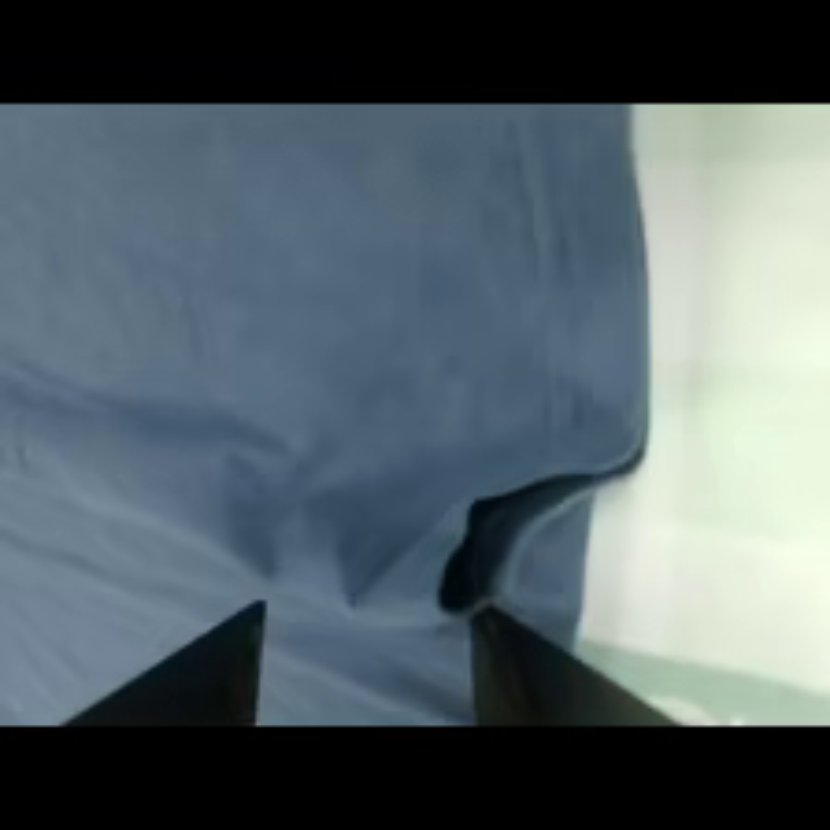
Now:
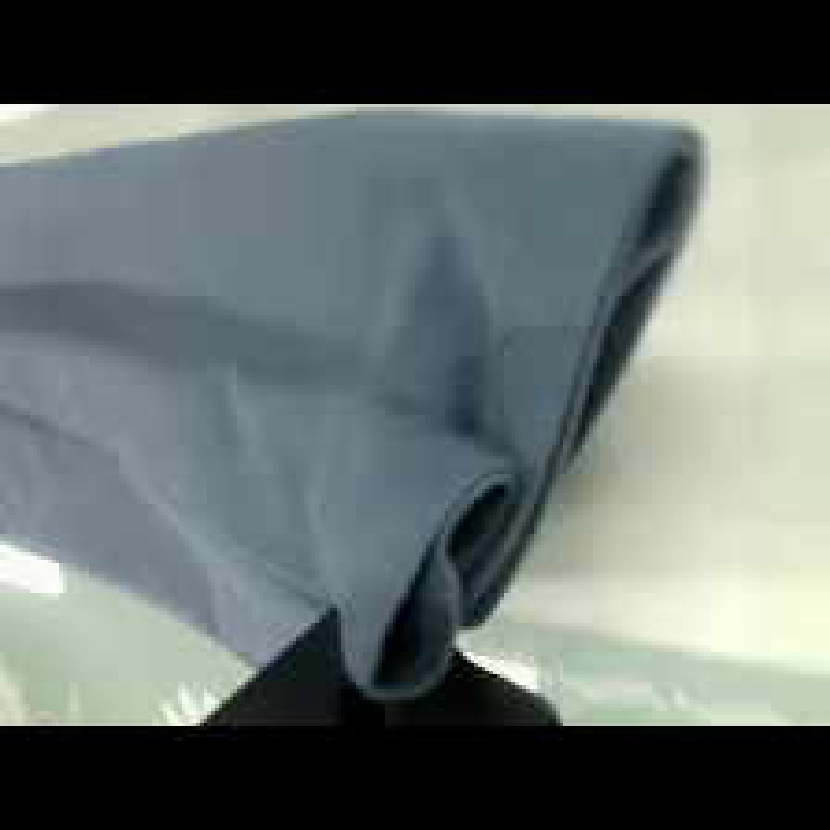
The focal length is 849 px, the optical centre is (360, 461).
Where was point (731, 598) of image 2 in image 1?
[644, 584]
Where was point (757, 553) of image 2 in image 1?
[672, 545]
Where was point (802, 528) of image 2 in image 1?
[717, 524]
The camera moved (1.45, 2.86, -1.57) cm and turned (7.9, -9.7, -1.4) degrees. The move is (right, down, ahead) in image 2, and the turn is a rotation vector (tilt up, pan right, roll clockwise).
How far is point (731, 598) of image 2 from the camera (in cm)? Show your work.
Same point in image 1: (644, 584)
Lens distortion: small
With the camera's turn undone = (644, 584) rotated by (-7.9, 9.7, 1.4) degrees = (823, 731)
Disparity in y = 731 − 598 = 133 px
Pixels from centre = 731 − 461 = 270 px
Depth = (focal length × move down − pixels from centre × move ahead) ÷ disparity = (849 × 2.86 − 270 × (-1.57)) ÷ 133 = (2428.14 − (-423.9)) ÷ 133 = 2852.04 ÷ 133 = 21.4 cm
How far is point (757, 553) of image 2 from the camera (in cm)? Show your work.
Same point in image 1: (672, 545)
Lens distortion: small
With the camera's turn undone = (672, 545) rotated by (-7.9, 9.7, 1.4) degrees = (855, 689)
Disparity in y = 689 − 553 = 136 px
Pixels from centre = 689 − 461 = 228 px
Depth = (focal length × move down − pixels from centre × move ahead) ÷ disparity = (849 × 2.86 − 228 × (-1.57)) ÷ 136 = (2428.14 − (-357.96)) ÷ 136 = 2786.1 ÷ 136 = 20.5 cm
